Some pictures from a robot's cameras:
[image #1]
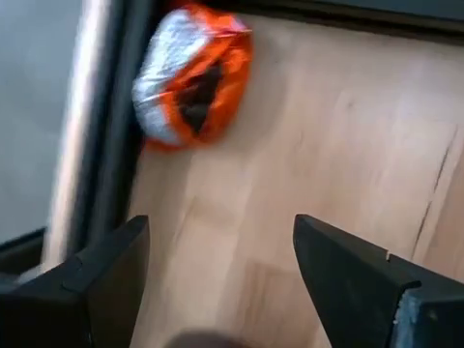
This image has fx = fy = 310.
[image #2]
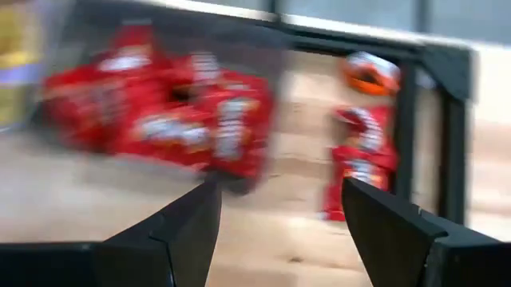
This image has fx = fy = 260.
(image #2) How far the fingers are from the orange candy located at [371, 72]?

22.0cm

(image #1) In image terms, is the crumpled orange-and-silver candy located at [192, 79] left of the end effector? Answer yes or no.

yes

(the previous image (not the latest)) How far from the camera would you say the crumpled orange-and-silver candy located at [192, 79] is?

11.3cm

